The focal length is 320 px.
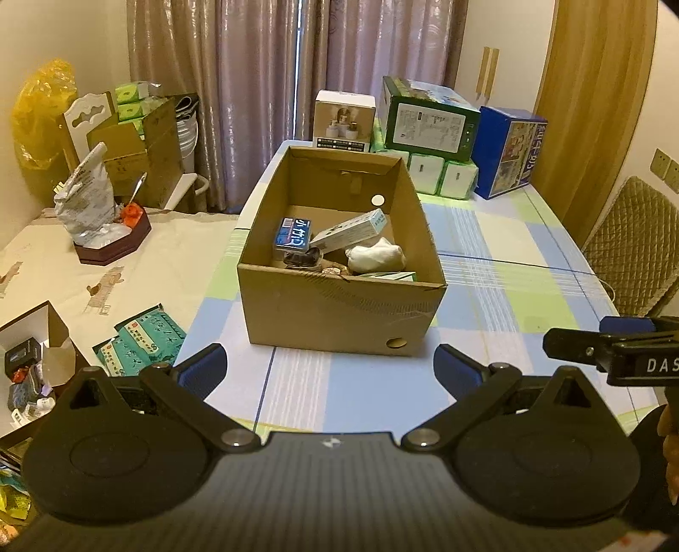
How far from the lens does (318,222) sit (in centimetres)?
59.4

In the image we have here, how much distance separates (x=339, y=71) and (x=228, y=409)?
5.253 feet

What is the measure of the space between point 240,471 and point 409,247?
0.434 metres

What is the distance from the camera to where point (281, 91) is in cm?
150.0

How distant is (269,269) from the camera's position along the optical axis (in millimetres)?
302

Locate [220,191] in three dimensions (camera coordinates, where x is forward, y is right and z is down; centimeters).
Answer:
(180.7, -67.3, -47.5)

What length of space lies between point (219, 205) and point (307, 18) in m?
1.201

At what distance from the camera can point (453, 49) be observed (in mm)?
1252

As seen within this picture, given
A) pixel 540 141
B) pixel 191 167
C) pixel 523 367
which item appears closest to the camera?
pixel 523 367

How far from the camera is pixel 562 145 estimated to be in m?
0.785

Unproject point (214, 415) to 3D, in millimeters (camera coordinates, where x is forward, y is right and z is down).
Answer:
(67, -28, 35)

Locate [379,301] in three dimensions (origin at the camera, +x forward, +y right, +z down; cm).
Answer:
(31.9, 4.9, 3.2)

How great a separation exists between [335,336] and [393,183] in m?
0.342

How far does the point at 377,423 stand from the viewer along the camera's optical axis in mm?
323

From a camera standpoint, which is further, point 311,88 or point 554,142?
point 311,88

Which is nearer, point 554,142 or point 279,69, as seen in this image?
point 554,142

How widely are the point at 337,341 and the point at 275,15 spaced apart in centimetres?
159.3

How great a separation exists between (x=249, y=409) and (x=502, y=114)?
2.487 feet

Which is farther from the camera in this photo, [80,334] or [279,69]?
[279,69]

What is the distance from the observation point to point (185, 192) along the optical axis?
1304 mm

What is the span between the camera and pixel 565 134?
76.0 cm

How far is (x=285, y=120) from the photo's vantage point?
1.610 metres

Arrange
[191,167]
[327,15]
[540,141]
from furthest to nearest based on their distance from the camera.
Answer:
1. [191,167]
2. [327,15]
3. [540,141]
